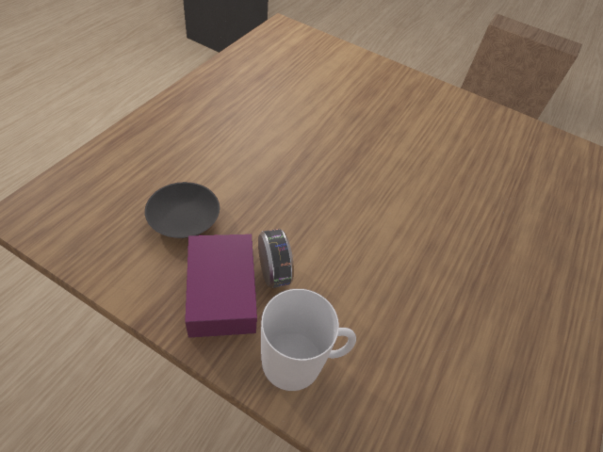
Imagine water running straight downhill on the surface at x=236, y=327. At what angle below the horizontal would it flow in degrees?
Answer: 90
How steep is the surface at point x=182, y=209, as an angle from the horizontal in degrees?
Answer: 0
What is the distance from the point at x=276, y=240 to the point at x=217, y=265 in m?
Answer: 0.09
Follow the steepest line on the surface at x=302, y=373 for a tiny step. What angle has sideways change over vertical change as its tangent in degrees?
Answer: 2
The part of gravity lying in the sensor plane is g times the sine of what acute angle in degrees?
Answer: 39
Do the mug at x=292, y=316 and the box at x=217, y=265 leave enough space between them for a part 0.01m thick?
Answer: yes
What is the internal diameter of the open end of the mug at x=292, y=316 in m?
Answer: 0.09
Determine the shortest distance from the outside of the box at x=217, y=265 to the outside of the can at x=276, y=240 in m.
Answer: 0.01
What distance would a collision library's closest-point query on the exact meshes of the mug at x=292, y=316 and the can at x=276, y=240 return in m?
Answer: 0.06
